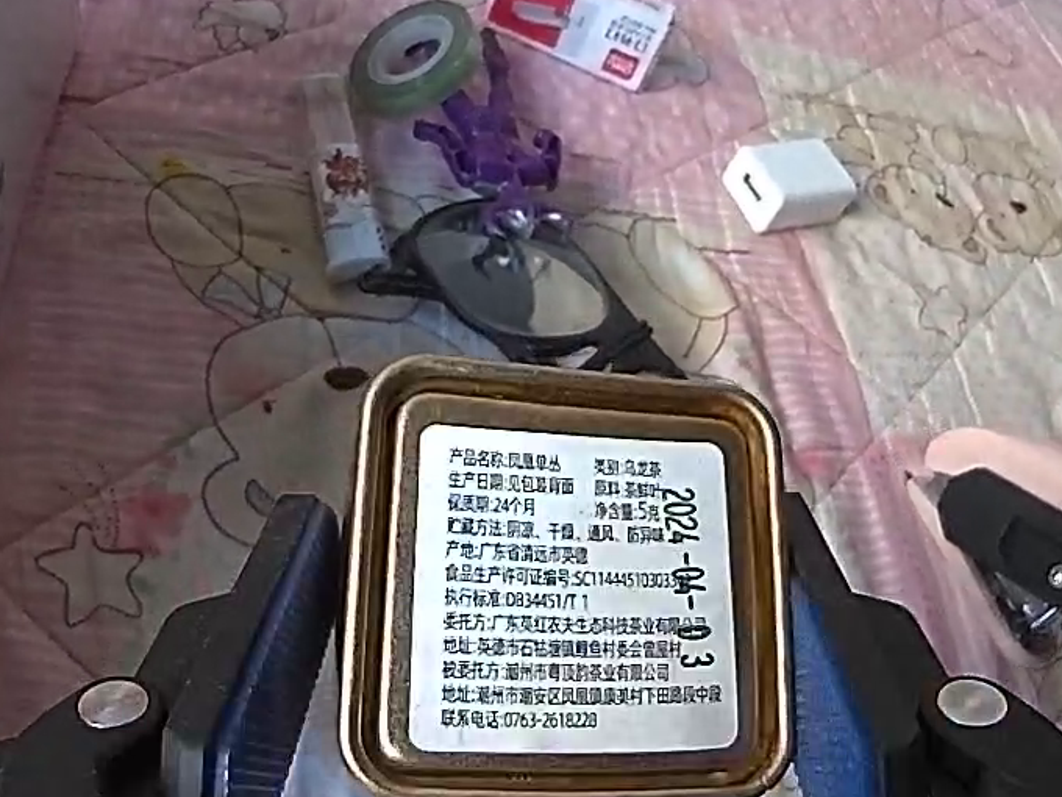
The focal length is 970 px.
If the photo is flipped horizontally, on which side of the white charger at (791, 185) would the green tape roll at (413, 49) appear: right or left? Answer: Right
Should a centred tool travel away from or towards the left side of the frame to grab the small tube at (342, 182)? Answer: Towards
